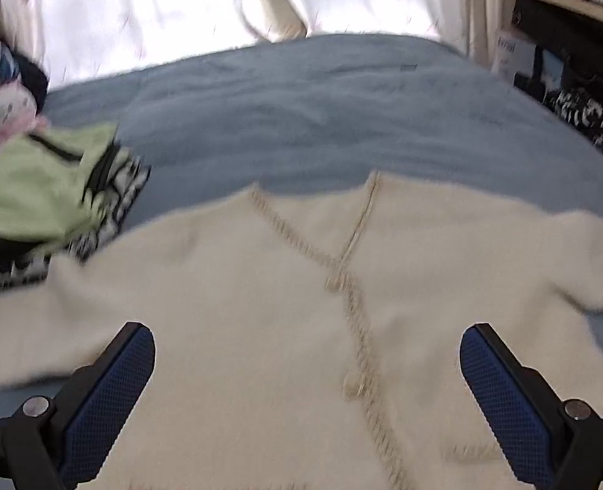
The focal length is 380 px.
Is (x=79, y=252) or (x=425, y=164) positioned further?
(x=425, y=164)

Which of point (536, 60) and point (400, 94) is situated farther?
point (536, 60)

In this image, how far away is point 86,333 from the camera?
377 millimetres

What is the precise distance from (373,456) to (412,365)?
102mm

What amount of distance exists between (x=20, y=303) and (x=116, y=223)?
0.630 feet

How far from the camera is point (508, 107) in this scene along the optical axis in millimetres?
736

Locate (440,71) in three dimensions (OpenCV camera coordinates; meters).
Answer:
(0.372, -0.457, 0.896)

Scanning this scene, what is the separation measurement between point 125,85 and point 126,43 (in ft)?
0.765

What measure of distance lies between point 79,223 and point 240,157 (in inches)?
12.11

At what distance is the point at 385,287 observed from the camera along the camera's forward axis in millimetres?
419

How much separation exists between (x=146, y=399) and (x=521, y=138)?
0.748m

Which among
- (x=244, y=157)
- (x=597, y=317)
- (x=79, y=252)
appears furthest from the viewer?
(x=244, y=157)

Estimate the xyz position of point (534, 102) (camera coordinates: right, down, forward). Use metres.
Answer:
(0.565, -0.335, 0.754)

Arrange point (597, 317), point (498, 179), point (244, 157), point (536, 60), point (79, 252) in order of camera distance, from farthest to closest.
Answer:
1. point (536, 60)
2. point (244, 157)
3. point (498, 179)
4. point (79, 252)
5. point (597, 317)

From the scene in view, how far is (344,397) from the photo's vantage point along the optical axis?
0.323m

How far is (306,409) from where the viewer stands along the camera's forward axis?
1.045 feet

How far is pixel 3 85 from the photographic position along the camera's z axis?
0.760m

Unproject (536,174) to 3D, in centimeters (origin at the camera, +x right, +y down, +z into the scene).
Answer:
(40.2, -11.4, 55.7)

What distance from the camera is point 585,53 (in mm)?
775

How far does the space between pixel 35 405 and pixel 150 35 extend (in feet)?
4.639

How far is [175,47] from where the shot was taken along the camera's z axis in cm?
119.4

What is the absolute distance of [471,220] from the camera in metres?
0.484
